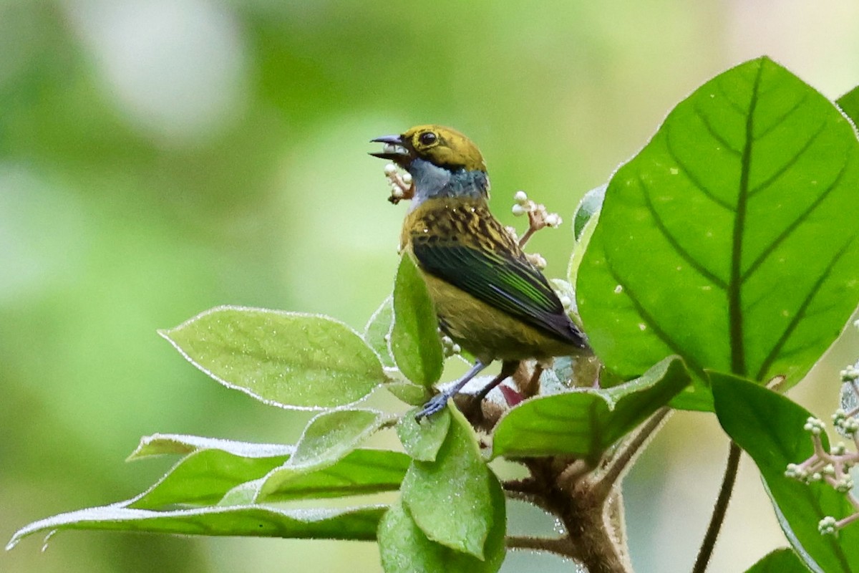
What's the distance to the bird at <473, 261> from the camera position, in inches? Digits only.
23.7
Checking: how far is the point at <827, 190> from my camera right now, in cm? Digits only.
47.0
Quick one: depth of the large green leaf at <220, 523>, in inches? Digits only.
19.7
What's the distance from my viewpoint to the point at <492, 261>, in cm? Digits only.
60.1
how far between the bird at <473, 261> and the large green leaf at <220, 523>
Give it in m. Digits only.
0.160
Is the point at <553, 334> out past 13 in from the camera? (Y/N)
Y
